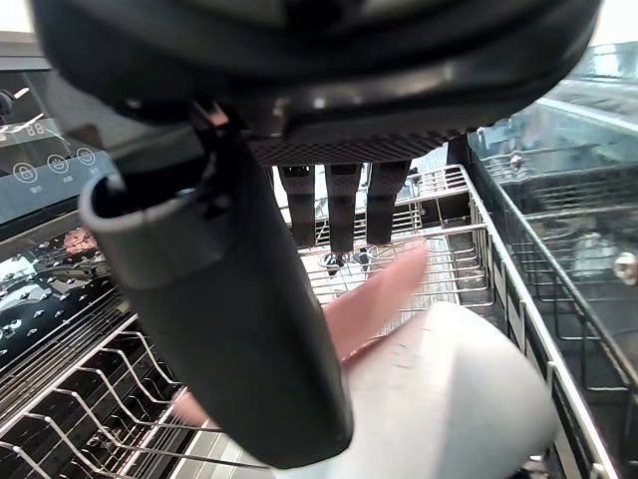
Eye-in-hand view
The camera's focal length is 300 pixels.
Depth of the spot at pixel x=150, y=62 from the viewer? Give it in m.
I'd say 0.041 m.
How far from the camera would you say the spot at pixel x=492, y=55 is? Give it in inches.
Roughly 1.7 in.
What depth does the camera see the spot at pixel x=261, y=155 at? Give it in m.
It's 0.075 m away.
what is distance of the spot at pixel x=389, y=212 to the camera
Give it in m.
Depth: 0.148 m.
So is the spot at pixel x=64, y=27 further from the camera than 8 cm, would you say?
no
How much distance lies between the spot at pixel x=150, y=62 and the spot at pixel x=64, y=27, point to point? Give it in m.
Best guess: 0.011 m.
